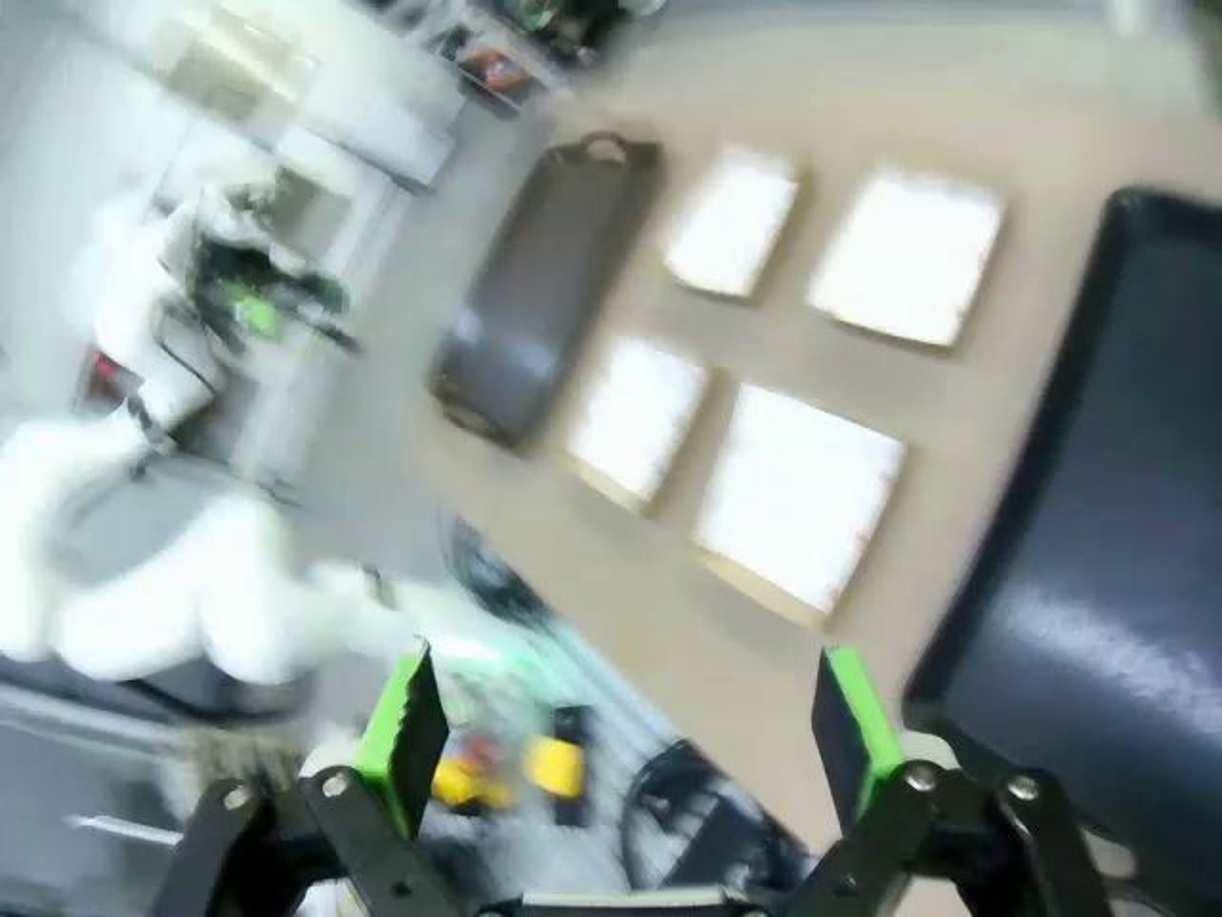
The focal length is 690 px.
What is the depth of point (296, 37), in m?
3.133
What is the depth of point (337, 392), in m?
3.933
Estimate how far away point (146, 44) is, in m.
2.656
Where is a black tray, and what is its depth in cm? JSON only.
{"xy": [575, 218], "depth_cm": 84.3}
